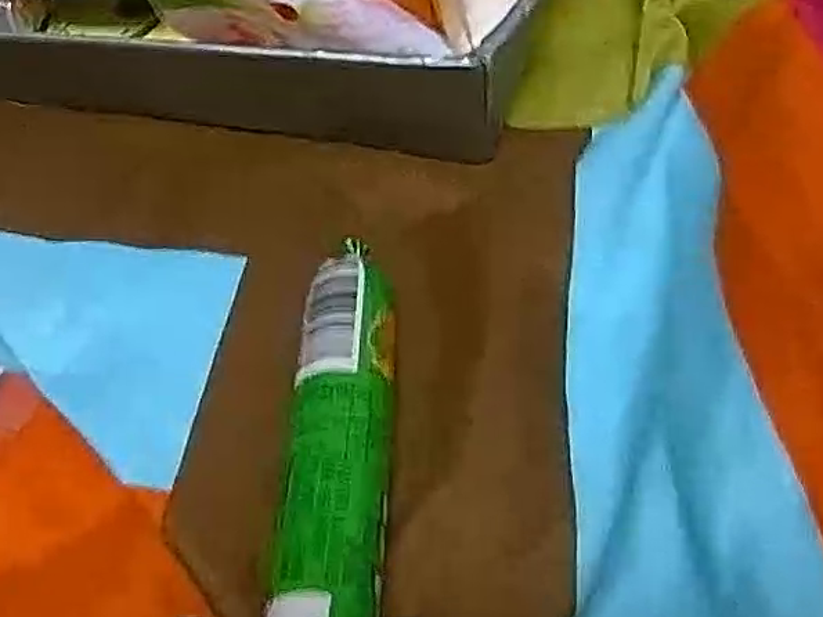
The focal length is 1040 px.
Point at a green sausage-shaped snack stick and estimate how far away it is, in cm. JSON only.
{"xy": [334, 494], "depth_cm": 16.3}
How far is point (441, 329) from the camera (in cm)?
20.5
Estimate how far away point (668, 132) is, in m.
0.231
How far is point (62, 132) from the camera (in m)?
0.261
